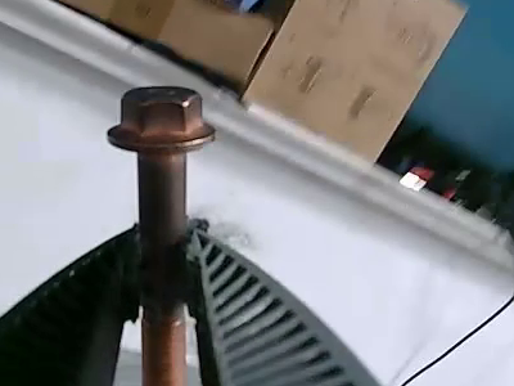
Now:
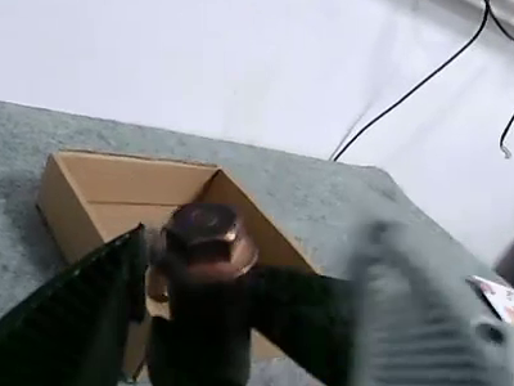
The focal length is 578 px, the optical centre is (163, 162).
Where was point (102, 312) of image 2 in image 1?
on the gripper
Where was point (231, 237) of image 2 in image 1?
moved
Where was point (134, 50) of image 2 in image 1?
hidden
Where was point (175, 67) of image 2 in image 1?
hidden
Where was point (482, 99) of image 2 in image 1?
out of view
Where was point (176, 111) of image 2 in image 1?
hidden
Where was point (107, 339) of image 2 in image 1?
on the gripper
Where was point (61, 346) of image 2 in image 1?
on the gripper
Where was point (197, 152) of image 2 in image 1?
out of view
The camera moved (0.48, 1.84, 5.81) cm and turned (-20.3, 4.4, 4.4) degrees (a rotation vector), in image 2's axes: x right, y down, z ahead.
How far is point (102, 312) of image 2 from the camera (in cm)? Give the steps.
Match in image 1: it moves with the camera, so can't triangulate
Depth by eye ≈ 10.8 cm
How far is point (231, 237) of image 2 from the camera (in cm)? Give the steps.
Match in image 1: it moved, so can't triangulate
Depth by eye ≈ 11.8 cm
